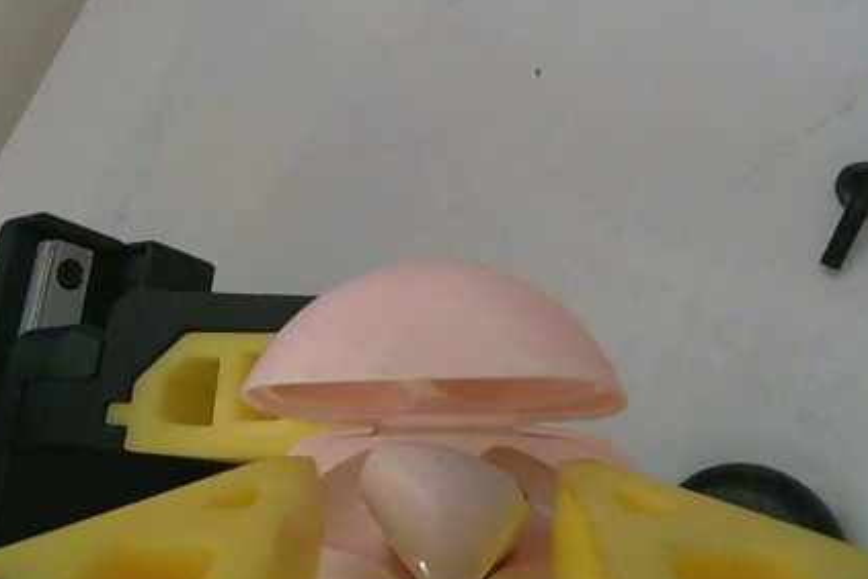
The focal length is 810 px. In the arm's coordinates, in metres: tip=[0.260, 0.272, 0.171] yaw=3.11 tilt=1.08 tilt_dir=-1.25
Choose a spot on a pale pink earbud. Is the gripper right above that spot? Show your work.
Pale pink earbud: at (442, 512)
Spot straight below the gripper: (438, 497)
Gap right in the image ≈ 0.002 m
Gap up in the image ≈ -0.002 m
Image right, in the arm's axes = (cos(yaw), sin(yaw)) = (cos(3.11), sin(3.11)) = (-1.000, 0.032)
Image up, in the arm's axes = (-sin(yaw), cos(yaw)) = (-0.032, -1.000)
Move = gap right * image right + gap up * image up = 0.002 * (-1.000, 0.032) + (-0.002) * (-0.032, -1.000) = (-0.002, 0.002) m
New position = tip + move = (0.260, 0.272) + (-0.002, 0.002) = (0.258, 0.274) m
Distance to move = sqrt((-0.002)^2 + 0.002^2) = 0.003 m
Lined up (within 0.02 m)? 0.003 < 0.02, so yes
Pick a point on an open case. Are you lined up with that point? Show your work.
Open case: at (431, 356)
Spot straight below the gripper: (438, 497)
Gap right in the image ≈ 0.006 m
Gap up in the image ≈ 0.014 m
Image right, in the arm's axes = (cos(yaw), sin(yaw)) = (cos(3.11), sin(3.11)) = (-1.000, 0.032)
Image up, in the arm's axes = (-sin(yaw), cos(yaw)) = (-0.032, -1.000)
Move = gap right * image right + gap up * image up = 0.006 * (-1.000, 0.032) + 0.014 * (-0.032, -1.000) = (-0.006, -0.014) m
New position = tip + move = (0.260, 0.272) + (-0.006, -0.014) = (0.254, 0.258) m
Distance to move = sqrt((-0.006)^2 + (-0.014)^2) = 0.015 m
Lined up (within 0.02 m)? 0.015 < 0.02, so yes
